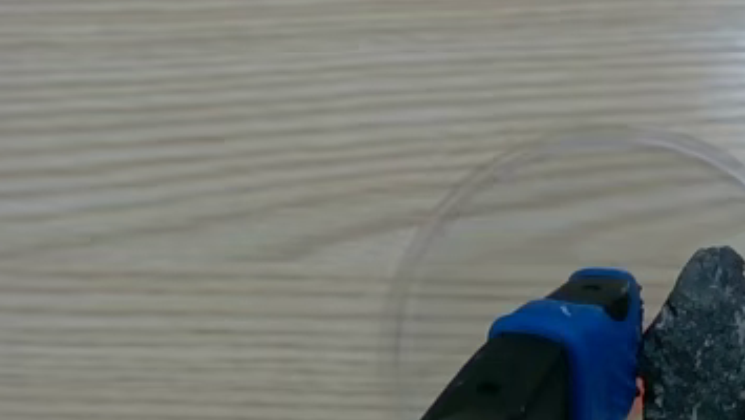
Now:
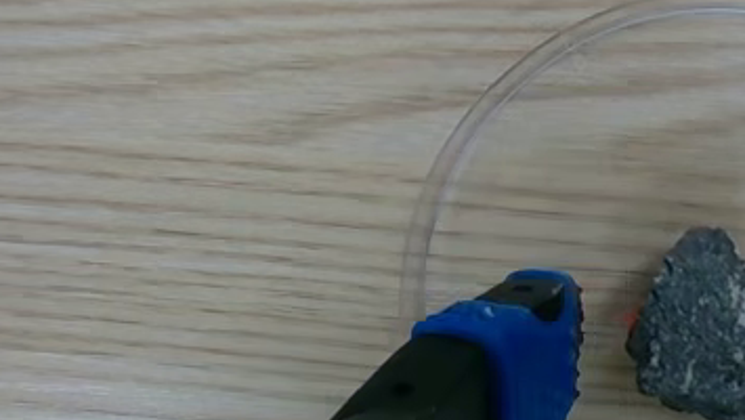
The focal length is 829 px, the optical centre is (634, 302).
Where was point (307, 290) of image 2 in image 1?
[309, 368]
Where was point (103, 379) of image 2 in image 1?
out of view
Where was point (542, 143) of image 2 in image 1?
[481, 246]
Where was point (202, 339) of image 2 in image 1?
[228, 411]
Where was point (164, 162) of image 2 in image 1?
[201, 279]
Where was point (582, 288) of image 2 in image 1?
moved
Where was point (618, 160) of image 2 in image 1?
[537, 255]
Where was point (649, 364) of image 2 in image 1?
moved
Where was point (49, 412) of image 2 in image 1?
out of view
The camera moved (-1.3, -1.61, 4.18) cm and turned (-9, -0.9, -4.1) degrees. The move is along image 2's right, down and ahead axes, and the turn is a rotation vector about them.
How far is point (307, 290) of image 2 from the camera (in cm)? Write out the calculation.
Match in image 1: (309, 368)
Lens distortion: small
With the camera's turn undone = (309, 368) rotated by (9, 0.9, 4.1) degrees = (324, 215)
Shift in y = 215 - 290 = -75 px
Pixels from centre = 215 - 302 = -87 px
Depth = (focal length * move down - pixels from centre * move ahead) / shift = (829 * (-1.61) - (-87) * 4.18) / (-75) = (-1334.69 - (-363.66)) / (-75) = -971.03 / (-75) = 12.9 cm
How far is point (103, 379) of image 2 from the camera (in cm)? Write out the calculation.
Match in image 1: out of view, so can't triangulate
Depth by eye ≈ 13.2 cm
